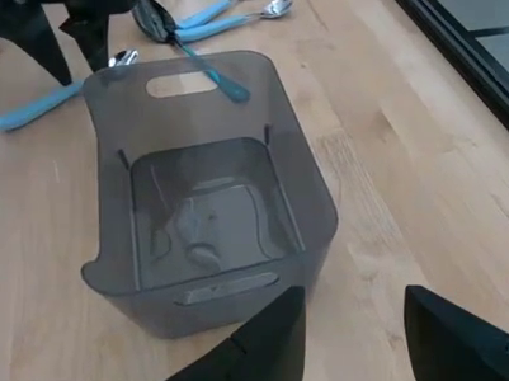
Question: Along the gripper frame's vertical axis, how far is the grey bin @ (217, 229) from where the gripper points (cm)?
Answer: down 5.6 cm

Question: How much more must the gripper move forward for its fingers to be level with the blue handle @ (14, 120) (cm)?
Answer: 28.2 cm

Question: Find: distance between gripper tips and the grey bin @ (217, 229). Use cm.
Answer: 23.0 cm

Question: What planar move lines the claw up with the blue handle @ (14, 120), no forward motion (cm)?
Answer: left 28.2 cm, then up 2.0 cm

